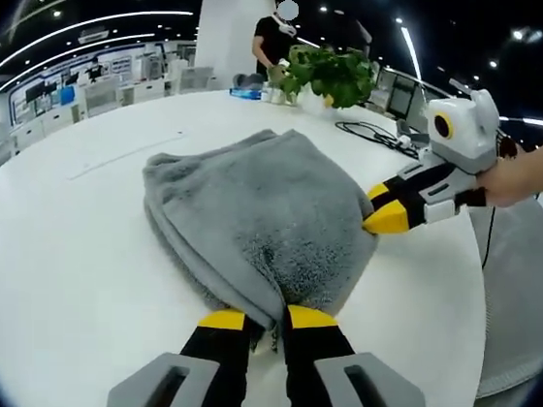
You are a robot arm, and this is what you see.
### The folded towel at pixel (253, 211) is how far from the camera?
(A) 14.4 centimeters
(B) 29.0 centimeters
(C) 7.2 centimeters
(A)

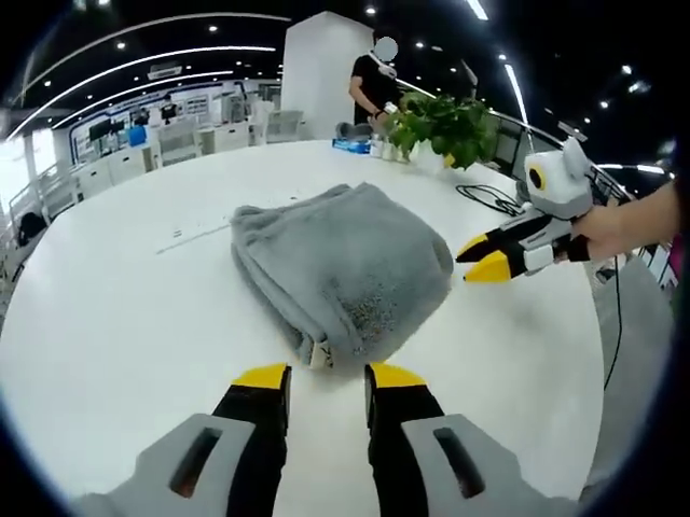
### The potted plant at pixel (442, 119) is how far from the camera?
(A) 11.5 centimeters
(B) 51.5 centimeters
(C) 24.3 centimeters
(B)

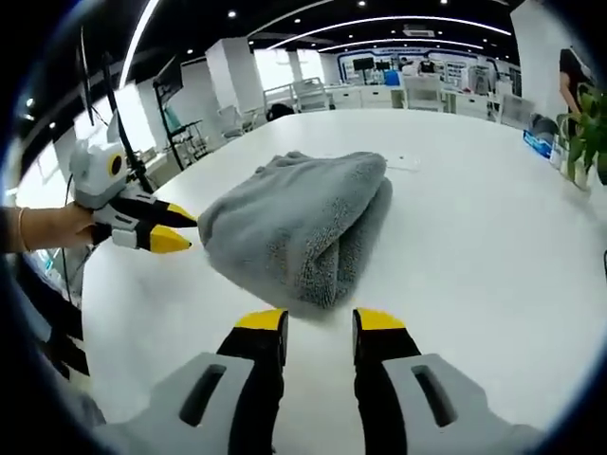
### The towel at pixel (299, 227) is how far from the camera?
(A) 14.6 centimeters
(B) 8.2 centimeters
(A)

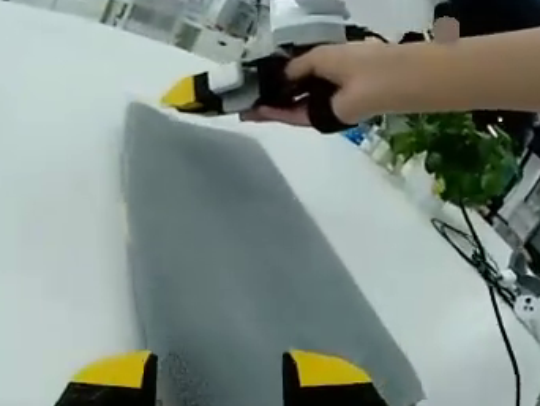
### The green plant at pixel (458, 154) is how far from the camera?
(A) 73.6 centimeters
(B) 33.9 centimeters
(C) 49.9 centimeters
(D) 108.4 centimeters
(A)

